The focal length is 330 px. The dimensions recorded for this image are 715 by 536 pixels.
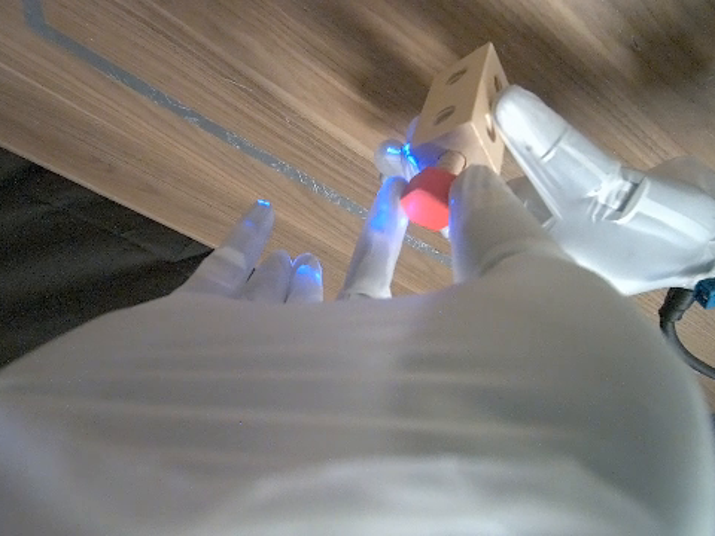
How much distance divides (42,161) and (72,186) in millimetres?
45

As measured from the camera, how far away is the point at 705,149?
31.2 cm

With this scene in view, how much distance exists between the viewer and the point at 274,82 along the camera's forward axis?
0.311 m

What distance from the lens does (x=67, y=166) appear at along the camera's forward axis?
444mm

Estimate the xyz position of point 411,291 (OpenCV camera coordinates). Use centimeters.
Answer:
(8.7, 3.7, 56.6)

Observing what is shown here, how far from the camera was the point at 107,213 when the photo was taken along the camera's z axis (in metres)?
0.491

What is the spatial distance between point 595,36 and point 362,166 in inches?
8.01

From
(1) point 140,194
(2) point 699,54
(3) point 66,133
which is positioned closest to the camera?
(2) point 699,54

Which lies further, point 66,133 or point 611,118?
point 66,133

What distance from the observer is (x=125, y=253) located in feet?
1.614

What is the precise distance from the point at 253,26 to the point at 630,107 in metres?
0.310

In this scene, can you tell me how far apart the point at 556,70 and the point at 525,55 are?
2.8cm

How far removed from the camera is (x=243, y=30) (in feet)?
0.912

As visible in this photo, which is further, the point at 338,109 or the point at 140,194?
the point at 140,194

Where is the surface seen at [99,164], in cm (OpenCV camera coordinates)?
(-36.5, -13.5, 43.2)

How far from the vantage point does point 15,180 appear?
0.441 metres

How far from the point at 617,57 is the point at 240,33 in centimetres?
29.0

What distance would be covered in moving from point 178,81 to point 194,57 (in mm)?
35

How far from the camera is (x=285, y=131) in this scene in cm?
35.3

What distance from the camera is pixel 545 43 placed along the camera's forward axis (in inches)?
10.39

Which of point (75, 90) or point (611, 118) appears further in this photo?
point (75, 90)

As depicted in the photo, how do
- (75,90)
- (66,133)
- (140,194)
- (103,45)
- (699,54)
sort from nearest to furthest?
(699,54), (103,45), (75,90), (66,133), (140,194)

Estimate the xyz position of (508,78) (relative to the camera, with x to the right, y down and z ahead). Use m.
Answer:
(0.118, -0.139, 0.284)
